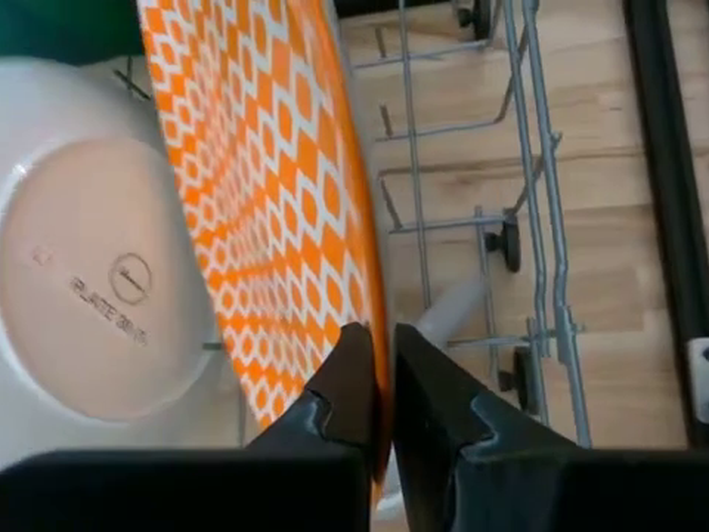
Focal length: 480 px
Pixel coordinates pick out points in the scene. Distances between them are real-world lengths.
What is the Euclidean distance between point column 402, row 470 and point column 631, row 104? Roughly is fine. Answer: approximately 362 mm
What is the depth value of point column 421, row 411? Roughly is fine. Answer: approximately 73 mm
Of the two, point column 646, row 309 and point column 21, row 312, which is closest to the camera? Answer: point column 21, row 312
